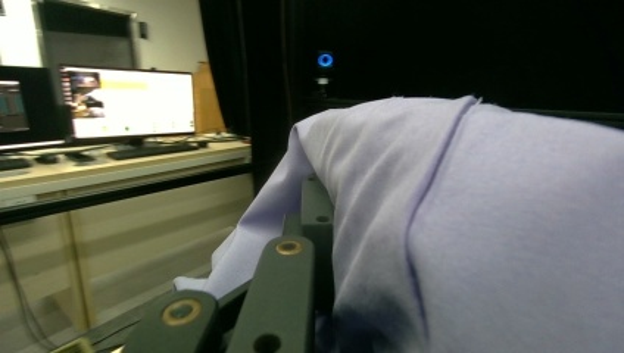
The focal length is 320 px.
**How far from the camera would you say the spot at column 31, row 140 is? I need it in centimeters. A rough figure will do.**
Close to 142 centimeters.

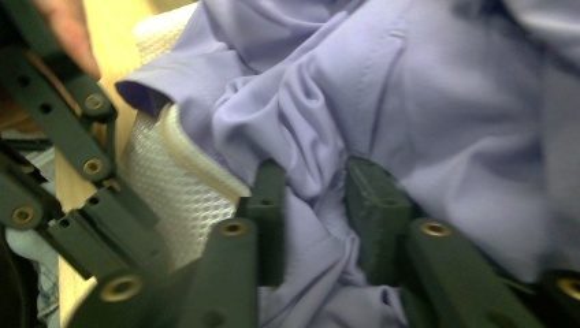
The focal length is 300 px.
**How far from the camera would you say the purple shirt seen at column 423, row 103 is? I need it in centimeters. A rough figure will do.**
Close to 8 centimeters.

